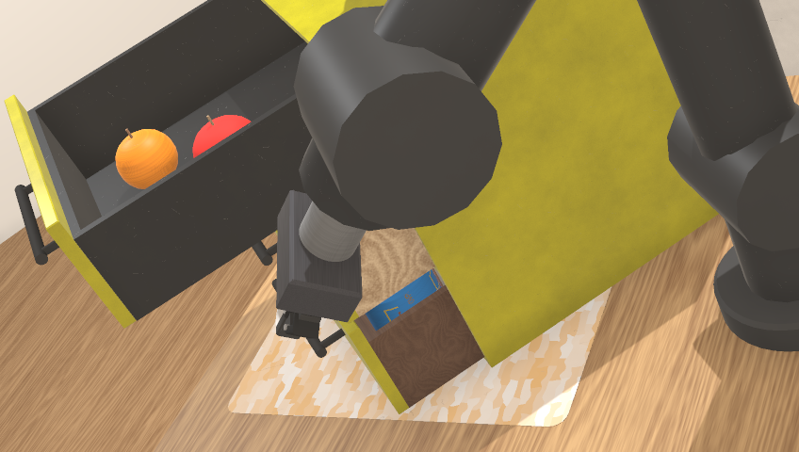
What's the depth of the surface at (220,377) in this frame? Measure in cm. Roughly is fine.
About 133 centimeters
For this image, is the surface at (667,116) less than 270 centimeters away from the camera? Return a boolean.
True
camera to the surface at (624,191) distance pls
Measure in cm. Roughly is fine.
About 113 centimeters
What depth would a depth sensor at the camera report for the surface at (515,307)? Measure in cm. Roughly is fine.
About 114 centimeters
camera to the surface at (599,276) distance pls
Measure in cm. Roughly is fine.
About 117 centimeters
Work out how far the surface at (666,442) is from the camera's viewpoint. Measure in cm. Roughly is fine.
About 101 centimeters
